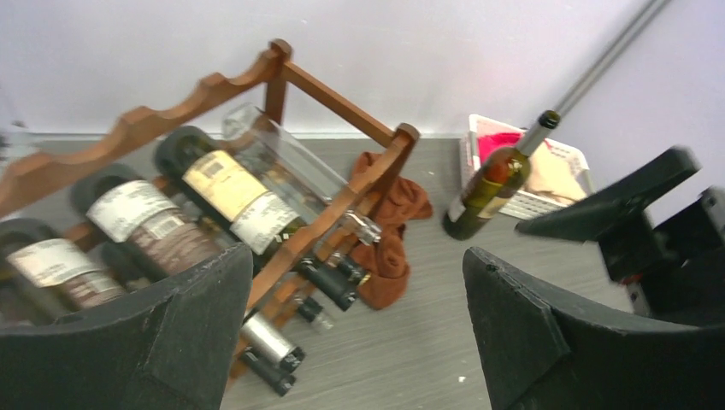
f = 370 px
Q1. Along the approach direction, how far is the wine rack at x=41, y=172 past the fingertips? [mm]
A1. 132 millimeters forward.

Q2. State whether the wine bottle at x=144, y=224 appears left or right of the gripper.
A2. Left!

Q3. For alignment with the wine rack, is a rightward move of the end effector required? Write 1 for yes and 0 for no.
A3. 0

